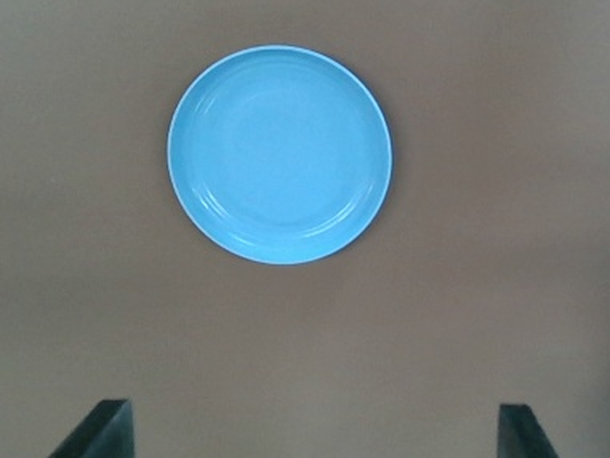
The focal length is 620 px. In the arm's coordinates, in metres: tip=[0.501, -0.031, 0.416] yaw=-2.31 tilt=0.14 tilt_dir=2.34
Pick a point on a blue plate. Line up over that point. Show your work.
Blue plate: at (277, 152)
Spot straight below the gripper: (350, 145)
Offset right in the picture ≈ -0.065 m
Offset up in the picture ≈ -0.007 m
Picture right, in the arm's axes = (cos(yaw), sin(yaw)) = (cos(-2.31), sin(-2.31)) = (-0.674, -0.739)
Picture up, in the arm's axes = (-sin(yaw), cos(yaw)) = (0.739, -0.674)
Move = offset right * picture right + offset up * picture up = -0.065 * (-0.674, -0.739) + (-0.007) * (0.739, -0.674) = (0.039, 0.053) m
Target = tip + move = (0.501, -0.031) + (0.039, 0.053) = (0.540, 0.022) m
Length of the move = sqrt(0.039^2 + 0.053^2) = 0.066 m
Lined up before the move (within 0.02 m)? 0.066 >= 0.02, so no
